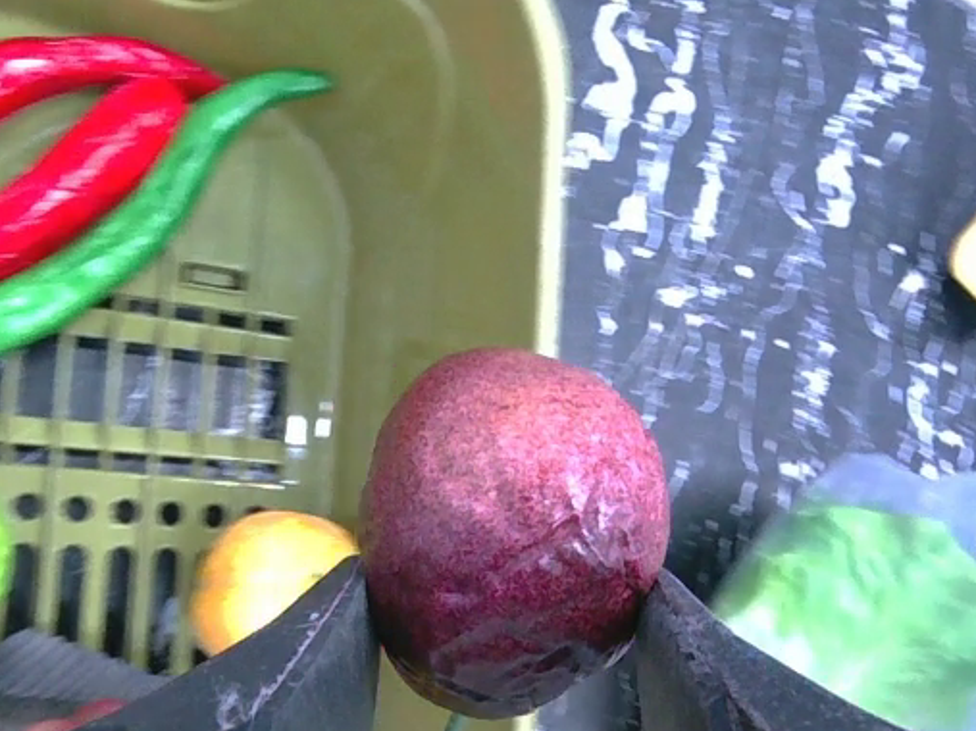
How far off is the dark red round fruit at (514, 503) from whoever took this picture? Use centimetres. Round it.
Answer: roughly 12 cm
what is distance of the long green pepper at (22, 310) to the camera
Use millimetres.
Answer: roughly 263 mm
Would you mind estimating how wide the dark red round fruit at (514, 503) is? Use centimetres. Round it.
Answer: roughly 5 cm
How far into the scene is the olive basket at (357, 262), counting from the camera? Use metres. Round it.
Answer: roughly 0.34 m
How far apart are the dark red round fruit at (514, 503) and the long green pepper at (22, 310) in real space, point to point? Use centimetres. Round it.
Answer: roughly 22 cm
